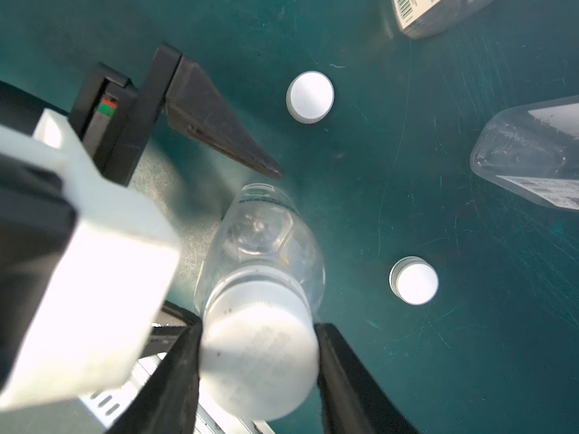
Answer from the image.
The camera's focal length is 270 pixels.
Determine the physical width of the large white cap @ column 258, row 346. Around 36 mm
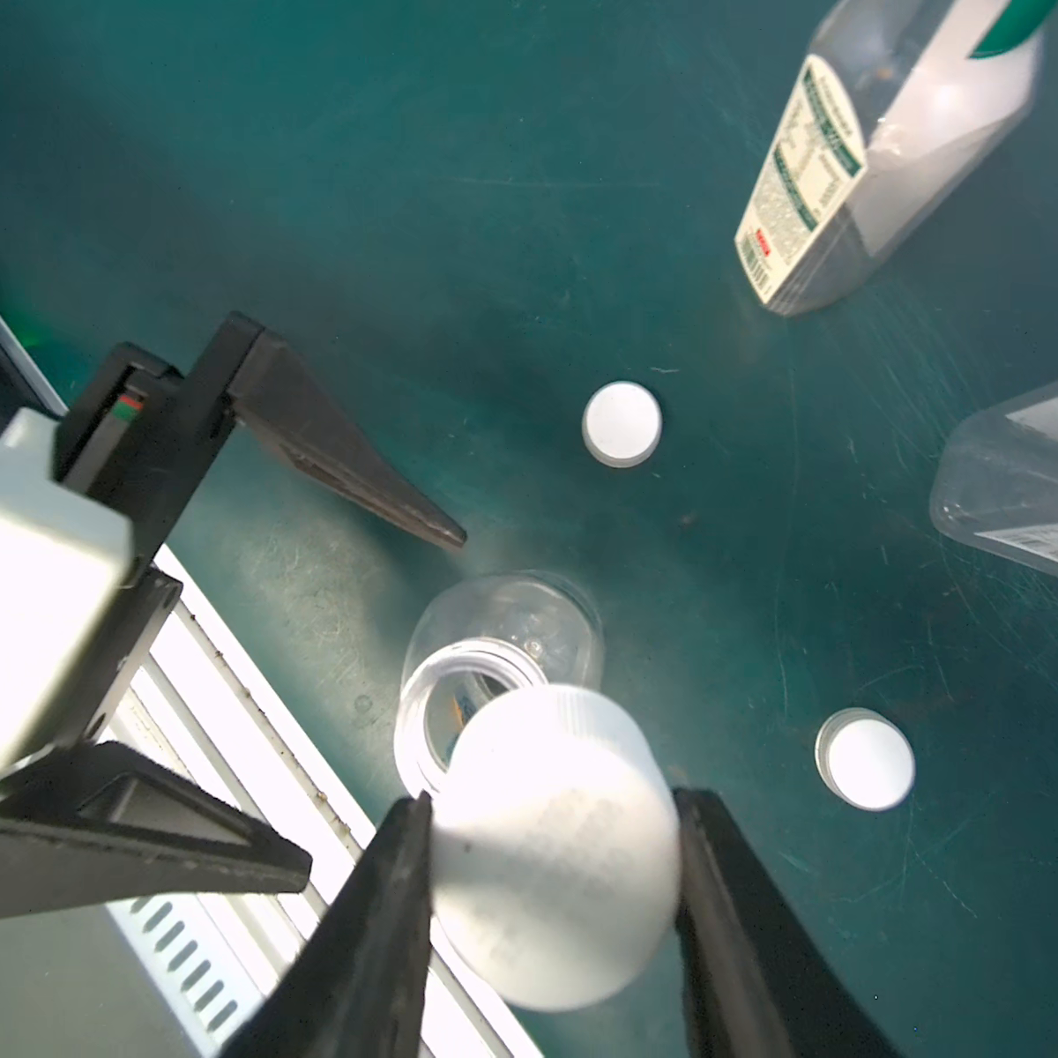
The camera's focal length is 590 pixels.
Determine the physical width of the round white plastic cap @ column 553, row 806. Around 34 mm
